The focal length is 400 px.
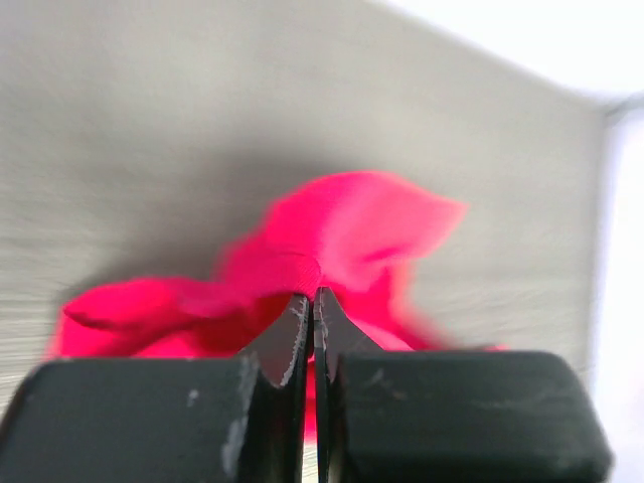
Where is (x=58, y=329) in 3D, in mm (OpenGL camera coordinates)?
(-161, -52, -238)

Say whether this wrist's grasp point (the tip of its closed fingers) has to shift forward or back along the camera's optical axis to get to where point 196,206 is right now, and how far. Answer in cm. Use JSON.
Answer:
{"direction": "forward", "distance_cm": 12.6}

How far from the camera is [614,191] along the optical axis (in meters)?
0.581

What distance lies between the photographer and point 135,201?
0.836 ft

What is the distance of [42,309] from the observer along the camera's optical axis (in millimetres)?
234

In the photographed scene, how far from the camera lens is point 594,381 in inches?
23.51

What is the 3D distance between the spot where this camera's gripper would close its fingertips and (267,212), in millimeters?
163

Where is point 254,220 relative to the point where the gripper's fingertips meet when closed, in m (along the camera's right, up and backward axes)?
(-0.048, 0.035, -0.148)

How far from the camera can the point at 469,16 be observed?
398 millimetres

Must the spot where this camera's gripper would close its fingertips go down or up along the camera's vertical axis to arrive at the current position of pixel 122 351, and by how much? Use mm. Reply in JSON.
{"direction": "down", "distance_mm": 50}

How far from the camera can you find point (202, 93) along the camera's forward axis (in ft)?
0.888

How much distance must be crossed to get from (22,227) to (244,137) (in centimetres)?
14.8

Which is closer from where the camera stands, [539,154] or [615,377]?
[539,154]

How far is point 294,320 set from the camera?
0.104m

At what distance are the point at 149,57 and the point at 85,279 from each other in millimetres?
147

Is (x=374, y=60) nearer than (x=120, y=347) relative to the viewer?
No

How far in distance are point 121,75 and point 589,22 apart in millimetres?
453

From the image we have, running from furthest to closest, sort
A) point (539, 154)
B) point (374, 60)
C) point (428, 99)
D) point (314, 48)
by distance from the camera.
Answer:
point (539, 154)
point (428, 99)
point (374, 60)
point (314, 48)

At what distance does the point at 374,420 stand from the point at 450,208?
39.6 centimetres

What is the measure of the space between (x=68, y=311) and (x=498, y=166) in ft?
1.385

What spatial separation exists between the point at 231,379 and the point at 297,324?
6.9 centimetres

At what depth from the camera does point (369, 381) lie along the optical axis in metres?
0.033

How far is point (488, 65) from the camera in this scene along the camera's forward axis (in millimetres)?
416

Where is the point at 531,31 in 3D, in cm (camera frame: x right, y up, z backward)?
(23.0, 23.3, -42.9)

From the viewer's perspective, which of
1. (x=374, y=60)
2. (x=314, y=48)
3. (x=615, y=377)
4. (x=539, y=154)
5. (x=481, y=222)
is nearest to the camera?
(x=314, y=48)

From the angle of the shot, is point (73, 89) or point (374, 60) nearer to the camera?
point (73, 89)

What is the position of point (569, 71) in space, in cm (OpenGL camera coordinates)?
(31.2, 21.8, -49.5)
